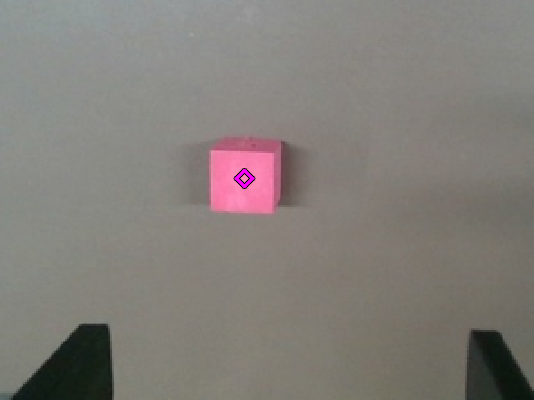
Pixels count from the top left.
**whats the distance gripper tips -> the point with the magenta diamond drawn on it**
15.8 in

